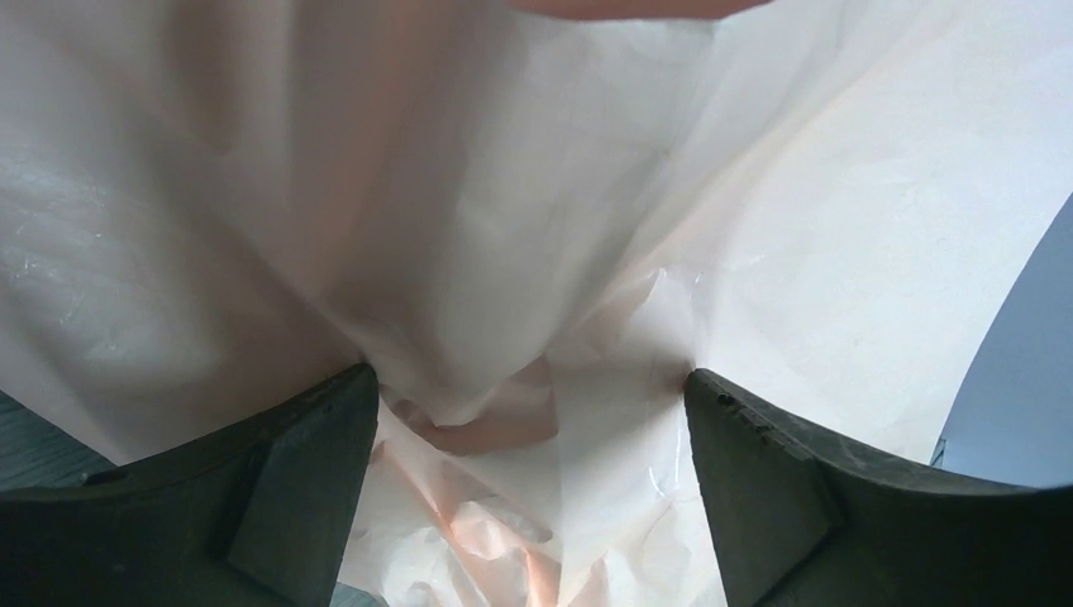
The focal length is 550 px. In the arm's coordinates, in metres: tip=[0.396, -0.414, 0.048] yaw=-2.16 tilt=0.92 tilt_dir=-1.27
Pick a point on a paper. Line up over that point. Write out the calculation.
Paper: pixel (534, 209)
Going straight down, the gripper lands at: (527, 372)
Error right in the picture ~ -0.008 m
Error up in the picture ~ 0.044 m
Picture right, in the arm's axes = (cos(yaw), sin(yaw)) = (cos(-2.16), sin(-2.16)) = (-0.556, -0.831)
Picture up, in the arm's axes = (-sin(yaw), cos(yaw)) = (0.831, -0.556)
Move = error right * picture right + error up * picture up = -0.008 * (-0.556, -0.831) + 0.044 * (0.831, -0.556) = (0.041, -0.018) m
Goal = tip + move = (0.396, -0.414) + (0.041, -0.018) = (0.437, -0.432) m
Length of the move = sqrt(0.041**2 + (-0.018)**2) = 0.045 m
Lined up before moving (within 0.02 m)? 0.045 >= 0.02, so no
